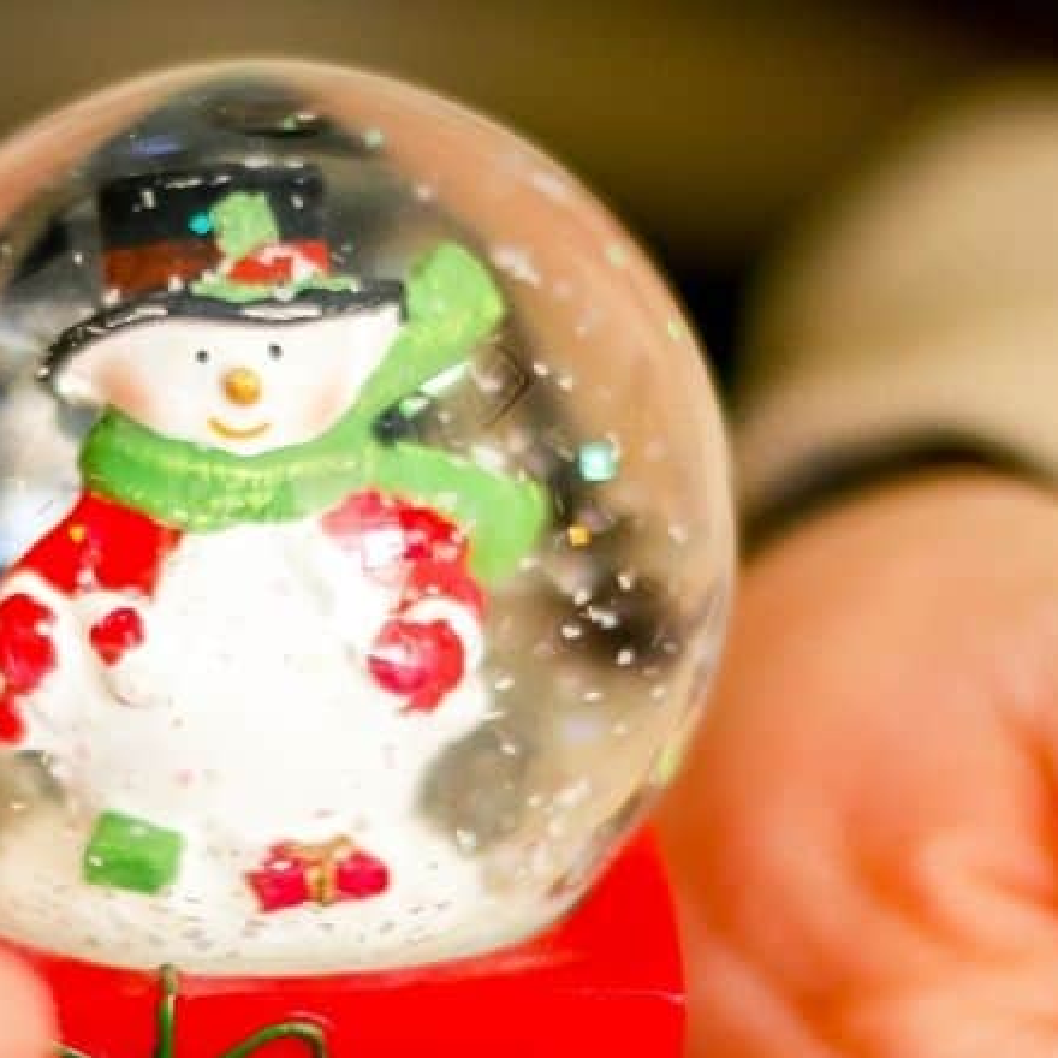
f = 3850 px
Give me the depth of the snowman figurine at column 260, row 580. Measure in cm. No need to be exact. Looks like 23 centimeters.
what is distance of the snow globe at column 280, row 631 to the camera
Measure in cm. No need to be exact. About 23 centimeters.
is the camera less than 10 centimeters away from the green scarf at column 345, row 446 no
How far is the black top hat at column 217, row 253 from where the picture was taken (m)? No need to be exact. Approximately 0.24 meters.
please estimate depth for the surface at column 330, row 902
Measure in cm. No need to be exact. About 24 centimeters.
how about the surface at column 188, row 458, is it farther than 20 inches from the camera no
